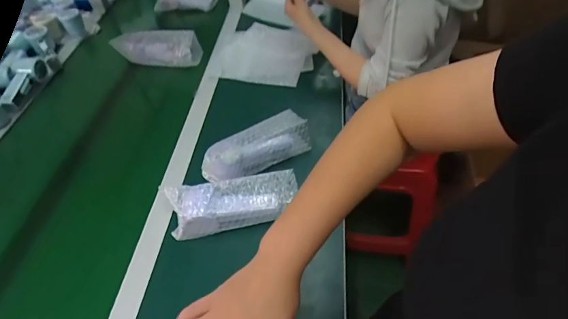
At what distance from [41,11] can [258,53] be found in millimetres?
758

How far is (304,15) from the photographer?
0.85 meters

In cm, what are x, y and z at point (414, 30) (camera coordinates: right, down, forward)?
(25.5, -25.2, 74.5)

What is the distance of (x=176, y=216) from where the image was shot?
24.25 inches

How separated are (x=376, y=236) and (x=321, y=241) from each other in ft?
2.99

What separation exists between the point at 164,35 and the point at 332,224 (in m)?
0.78

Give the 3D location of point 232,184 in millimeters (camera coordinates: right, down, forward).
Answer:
(-83, 41, 613)

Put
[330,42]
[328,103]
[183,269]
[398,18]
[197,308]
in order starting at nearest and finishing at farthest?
[197,308] → [183,269] → [398,18] → [330,42] → [328,103]

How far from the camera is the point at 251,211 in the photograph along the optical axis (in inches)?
23.73

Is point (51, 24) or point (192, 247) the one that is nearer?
point (192, 247)

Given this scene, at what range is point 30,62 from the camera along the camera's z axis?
0.97 metres

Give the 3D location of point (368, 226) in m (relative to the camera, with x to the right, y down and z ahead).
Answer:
(0.267, 0.212, 1.196)

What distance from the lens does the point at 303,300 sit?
0.55m

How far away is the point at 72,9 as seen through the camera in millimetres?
1135

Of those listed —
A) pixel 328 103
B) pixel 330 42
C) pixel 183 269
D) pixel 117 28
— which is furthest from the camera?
pixel 117 28

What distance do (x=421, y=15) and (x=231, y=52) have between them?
18.26 inches

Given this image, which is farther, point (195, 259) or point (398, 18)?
point (398, 18)

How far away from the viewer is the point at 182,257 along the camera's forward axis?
23.64 inches

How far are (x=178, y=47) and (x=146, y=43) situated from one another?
8.8 cm

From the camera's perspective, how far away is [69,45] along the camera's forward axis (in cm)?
114.6

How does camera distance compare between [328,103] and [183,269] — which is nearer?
[183,269]

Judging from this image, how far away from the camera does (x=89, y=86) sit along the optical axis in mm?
1179

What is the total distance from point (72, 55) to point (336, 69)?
80.3 centimetres
